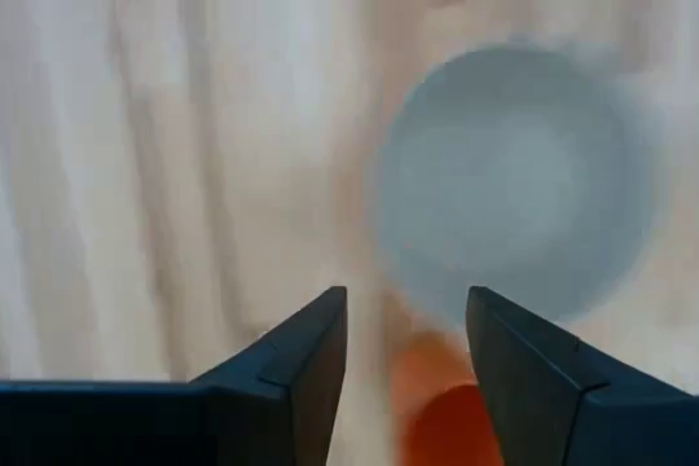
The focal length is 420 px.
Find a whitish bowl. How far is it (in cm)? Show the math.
Location: (518, 194)
Edges: (378, 195), (650, 175)
Size in pixels = √((650 − 378)² + (195 − 175)²) = 273 px
Real size ≈ 17.9 cm
Distance = focal length × real size / size in pixels = 420 × 17.9 / 273 = 27.5 cm
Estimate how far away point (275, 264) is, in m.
0.311
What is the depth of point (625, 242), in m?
0.274
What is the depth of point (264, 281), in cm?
31.2
